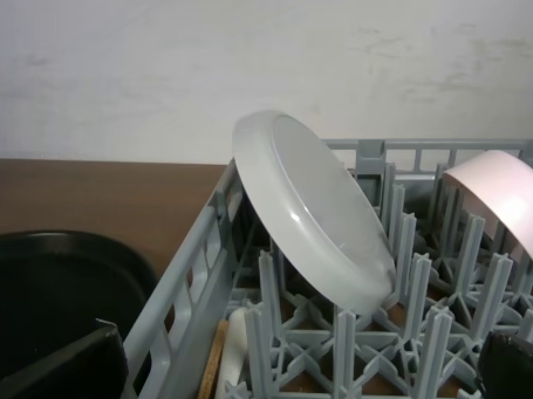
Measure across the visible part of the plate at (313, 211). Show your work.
Real size: about 16.3 cm
Opposite edges: (243, 118), (383, 301)
Size in the image = sqrt((383 - 243)^2 + (301 - 118)^2) = 230 px
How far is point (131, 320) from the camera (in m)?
0.337
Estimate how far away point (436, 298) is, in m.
0.341
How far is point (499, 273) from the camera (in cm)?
25.6
